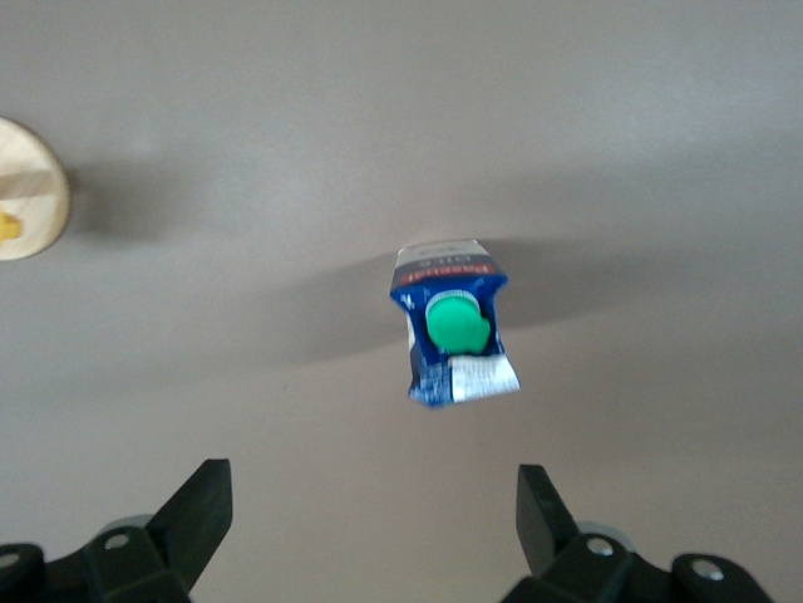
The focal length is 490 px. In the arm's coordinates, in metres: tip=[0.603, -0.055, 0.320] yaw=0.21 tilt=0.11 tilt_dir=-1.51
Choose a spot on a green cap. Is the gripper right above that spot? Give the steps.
Green cap: pixel (458, 329)
Going straight down, the gripper lands at: (400, 306)
Error right in the image ≈ 0.039 m
Error up in the image ≈ 0.025 m (as if seen from straight overhead; perspective puts the point's pixel below the landing spot)
Image right, in the arm's axes = (cos(yaw), sin(yaw)) = (cos(0.21), sin(0.21)) = (0.978, 0.208)
Image up, in the arm's axes = (-sin(yaw), cos(yaw)) = (-0.208, 0.978)
Move = error right × image right + error up × image up = 0.039 × (0.978, 0.208) + 0.025 × (-0.208, 0.978) = (0.033, 0.033) m
Target = tip + move = (0.603, -0.055) + (0.033, 0.033) = (0.636, -0.022) m
Distance to move = √(0.033² + 0.033²) = 0.047 m
Lined up (within 0.02 m)? 0.047 ≥ 0.02, so no
